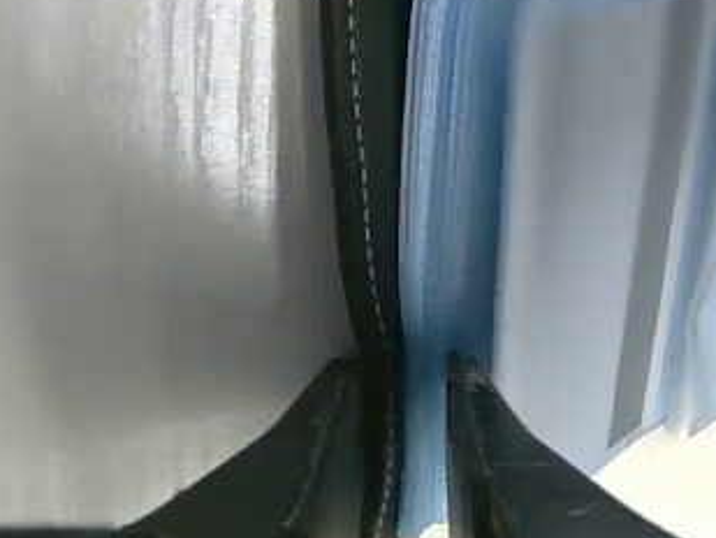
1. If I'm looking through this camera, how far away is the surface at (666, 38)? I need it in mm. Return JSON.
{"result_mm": 143}
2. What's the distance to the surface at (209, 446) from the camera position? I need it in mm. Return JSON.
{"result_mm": 142}
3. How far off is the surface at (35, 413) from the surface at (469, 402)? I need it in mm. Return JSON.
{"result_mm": 59}
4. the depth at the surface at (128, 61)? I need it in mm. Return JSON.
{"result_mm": 114}
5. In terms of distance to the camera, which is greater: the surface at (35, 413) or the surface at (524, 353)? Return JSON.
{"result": "surface at (524, 353)"}
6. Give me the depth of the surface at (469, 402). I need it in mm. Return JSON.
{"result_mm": 120}
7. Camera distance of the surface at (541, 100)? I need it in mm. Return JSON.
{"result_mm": 131}
